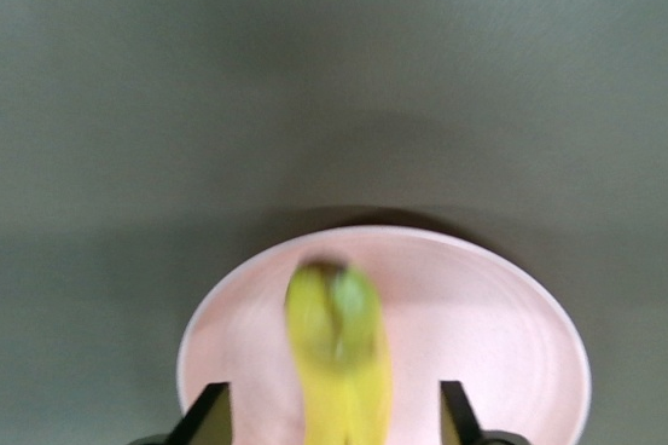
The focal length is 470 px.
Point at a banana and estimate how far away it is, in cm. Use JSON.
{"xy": [337, 383], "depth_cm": 20.4}
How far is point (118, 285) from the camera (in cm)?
24.2
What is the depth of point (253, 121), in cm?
20.0
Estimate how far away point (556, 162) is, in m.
0.20
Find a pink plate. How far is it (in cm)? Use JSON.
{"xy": [495, 335], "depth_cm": 22.7}
